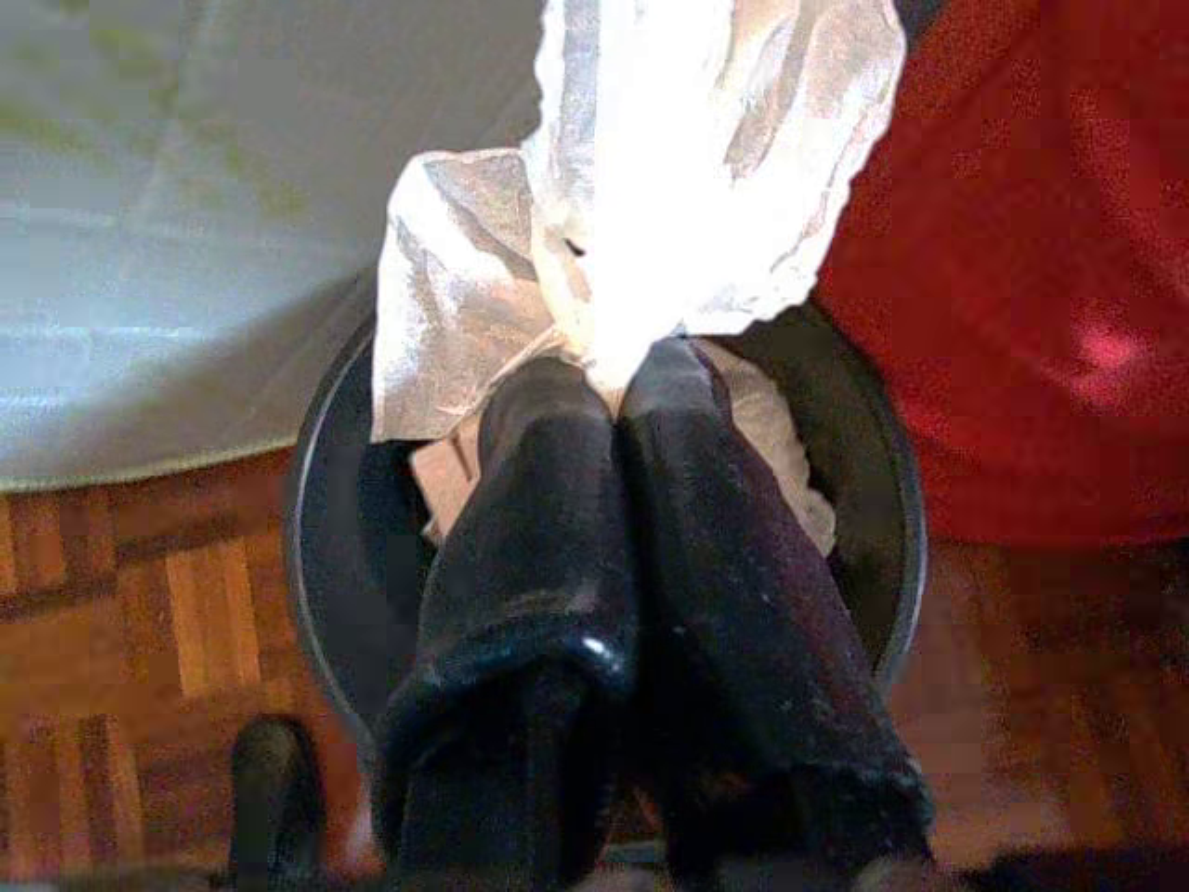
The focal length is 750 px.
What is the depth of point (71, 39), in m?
0.21
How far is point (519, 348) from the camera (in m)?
0.10
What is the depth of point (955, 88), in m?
0.20
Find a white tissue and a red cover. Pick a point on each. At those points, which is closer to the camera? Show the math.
White tissue: at (671, 203), depth ≈ 9.0 cm
Red cover: at (1006, 270), depth ≈ 23.0 cm
Depths: 9.0 < 23.0
Closer: white tissue
